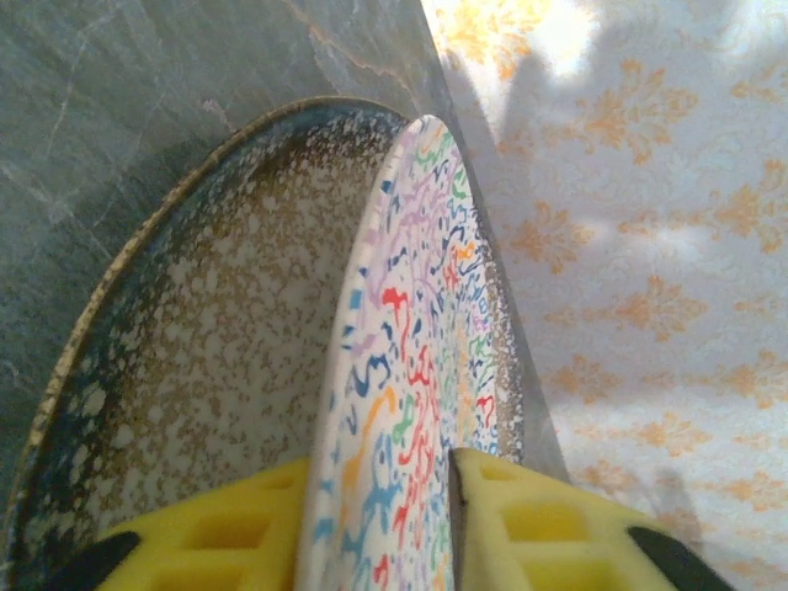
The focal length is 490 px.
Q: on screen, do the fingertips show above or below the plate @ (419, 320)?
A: Below.
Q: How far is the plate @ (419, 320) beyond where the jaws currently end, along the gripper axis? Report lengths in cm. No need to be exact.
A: 4 cm.
